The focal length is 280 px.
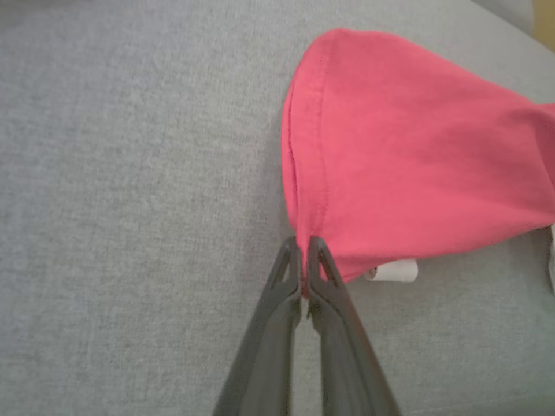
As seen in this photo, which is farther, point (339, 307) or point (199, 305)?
point (199, 305)

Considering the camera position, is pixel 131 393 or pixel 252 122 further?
pixel 252 122

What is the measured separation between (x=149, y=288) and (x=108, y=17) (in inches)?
5.79

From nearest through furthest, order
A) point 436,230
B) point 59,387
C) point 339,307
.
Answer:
point 339,307, point 59,387, point 436,230

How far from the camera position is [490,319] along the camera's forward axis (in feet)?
0.57

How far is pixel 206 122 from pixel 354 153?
8.1 cm

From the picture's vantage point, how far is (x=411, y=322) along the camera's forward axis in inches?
6.21

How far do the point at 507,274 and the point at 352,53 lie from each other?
18.7 centimetres

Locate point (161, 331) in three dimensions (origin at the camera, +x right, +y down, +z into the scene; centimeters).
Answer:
(-5.0, 5.4, 12.4)

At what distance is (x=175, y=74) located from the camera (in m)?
0.16

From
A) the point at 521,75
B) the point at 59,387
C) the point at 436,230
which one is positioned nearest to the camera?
the point at 59,387

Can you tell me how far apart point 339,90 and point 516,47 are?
0.31 meters

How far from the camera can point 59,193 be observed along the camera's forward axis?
0.13m

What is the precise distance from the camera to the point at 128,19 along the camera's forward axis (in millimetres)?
164

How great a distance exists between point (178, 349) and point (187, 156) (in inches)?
3.57

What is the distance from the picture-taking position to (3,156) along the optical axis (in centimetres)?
12.6

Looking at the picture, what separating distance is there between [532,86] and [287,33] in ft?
0.92

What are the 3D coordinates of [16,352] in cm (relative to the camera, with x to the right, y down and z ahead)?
(-10.0, 5.5, 10.9)

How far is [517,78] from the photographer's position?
0.27 m

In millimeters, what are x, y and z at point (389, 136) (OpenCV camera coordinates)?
(66, -42, 162)

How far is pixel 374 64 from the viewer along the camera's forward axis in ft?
0.56

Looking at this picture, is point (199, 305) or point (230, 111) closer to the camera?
point (199, 305)

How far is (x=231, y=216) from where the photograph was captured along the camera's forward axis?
14.4 cm
